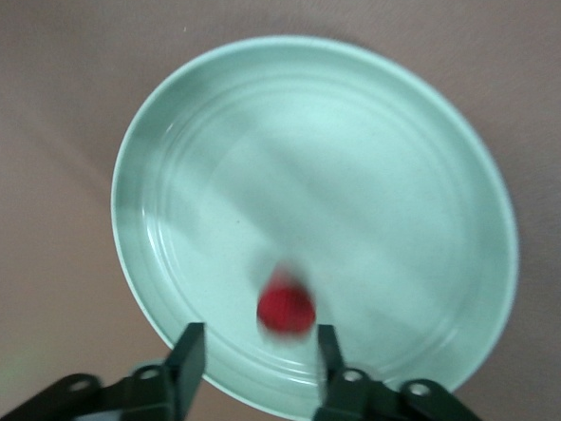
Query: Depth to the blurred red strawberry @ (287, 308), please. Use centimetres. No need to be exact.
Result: 19 centimetres
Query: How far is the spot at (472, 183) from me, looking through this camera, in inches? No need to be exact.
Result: 6 inches
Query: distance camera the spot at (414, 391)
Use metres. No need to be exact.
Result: 0.10 metres
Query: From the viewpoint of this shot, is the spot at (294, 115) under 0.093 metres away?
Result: nope
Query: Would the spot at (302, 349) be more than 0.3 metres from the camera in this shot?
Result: nope
